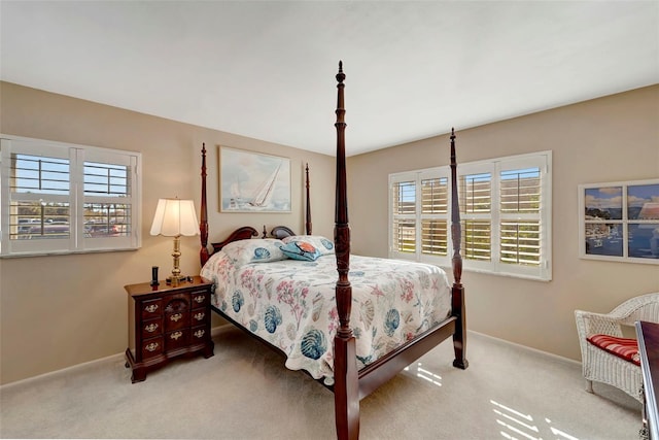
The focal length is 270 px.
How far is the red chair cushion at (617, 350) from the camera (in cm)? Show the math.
Opposite edges: (586, 338), (640, 360)
Physical span ≈ 41.4 cm
Apparent span = √((640 − 586)² + (360 − 338)²) = 58 px
Depth = focal length × physical span ÷ apparent span = 270 × 41.4 ÷ 58 = 192.7 cm
